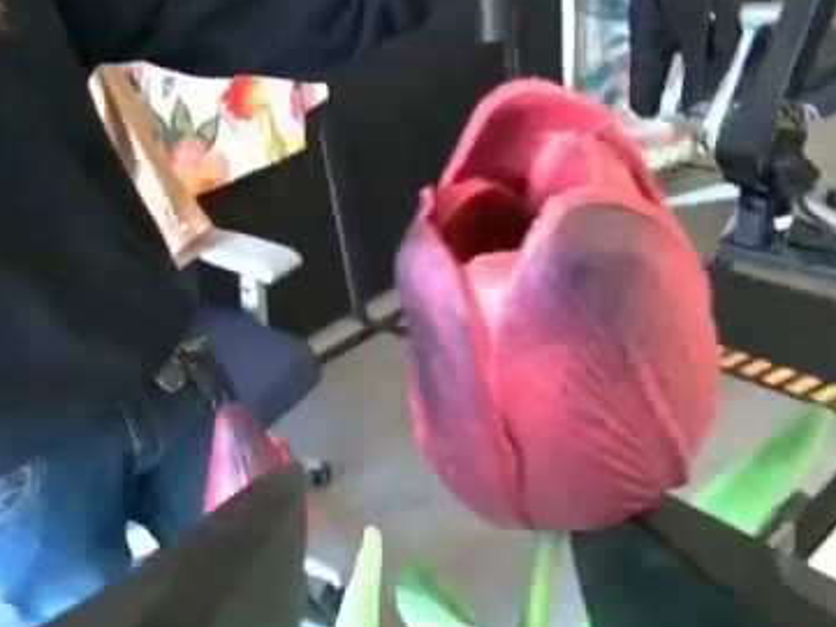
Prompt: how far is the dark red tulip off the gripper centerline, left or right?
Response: Seen from the wrist camera, the dark red tulip is offset from the fingertips by 0.4 inches to the right.

